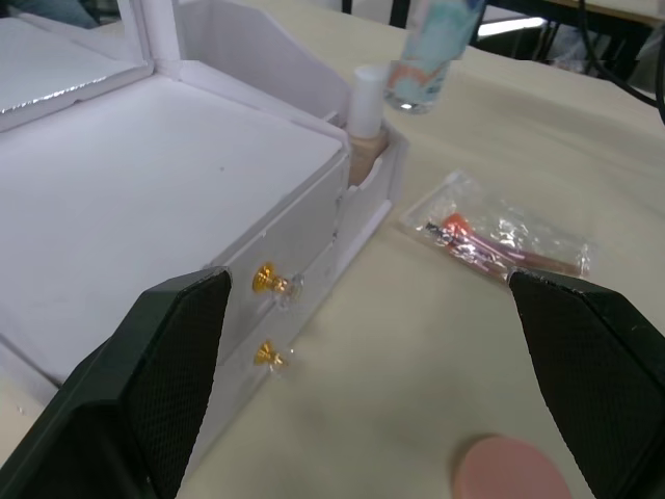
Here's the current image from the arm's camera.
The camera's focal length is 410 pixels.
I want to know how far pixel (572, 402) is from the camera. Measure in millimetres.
75mm

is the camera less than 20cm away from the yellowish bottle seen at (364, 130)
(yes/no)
no

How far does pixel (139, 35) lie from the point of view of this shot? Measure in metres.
0.222m

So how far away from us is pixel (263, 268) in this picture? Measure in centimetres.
16.3cm

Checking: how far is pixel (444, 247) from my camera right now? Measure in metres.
0.356m

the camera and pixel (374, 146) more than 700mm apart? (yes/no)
no

